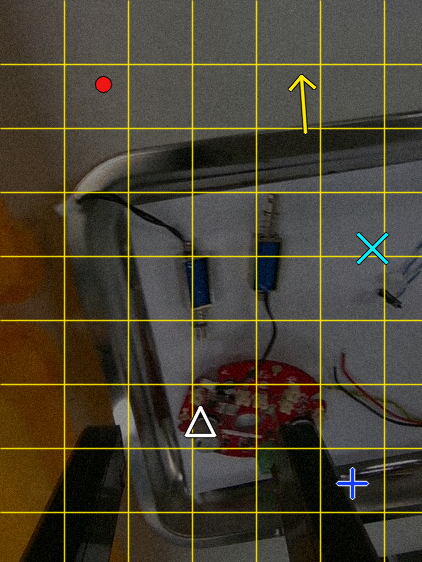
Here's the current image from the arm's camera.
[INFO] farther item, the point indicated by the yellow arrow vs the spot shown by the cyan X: the spot shown by the cyan X
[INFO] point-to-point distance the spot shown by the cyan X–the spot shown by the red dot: 16.7 cm
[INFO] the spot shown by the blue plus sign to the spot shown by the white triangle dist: 12.5 cm
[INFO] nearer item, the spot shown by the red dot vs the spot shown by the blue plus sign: the spot shown by the red dot
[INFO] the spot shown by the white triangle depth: 21.7 cm
